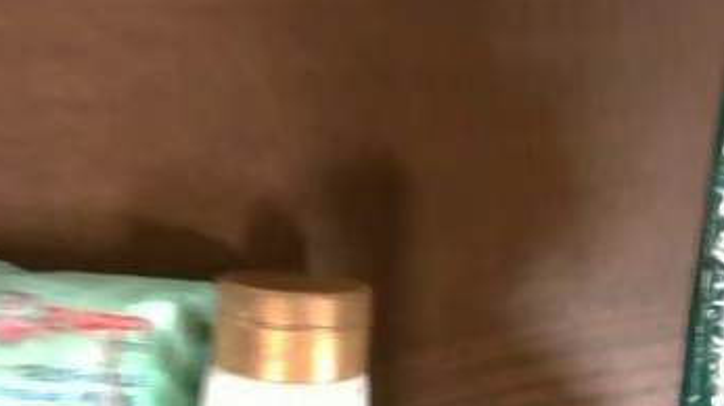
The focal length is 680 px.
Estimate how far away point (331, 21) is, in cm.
23.1
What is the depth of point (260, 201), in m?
0.23
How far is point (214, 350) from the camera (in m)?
0.20
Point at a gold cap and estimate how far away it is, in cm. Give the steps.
Location: (291, 323)
Edge pixels: (218, 324), (367, 331)
Span in pixels = sqrt((367 - 218)^2 + (331 - 324)^2) = 149 px
True span ≈ 4.3 cm
Depth = focal length * true span / span in pixels = 680 * 4.3 / 149 = 19.6 cm
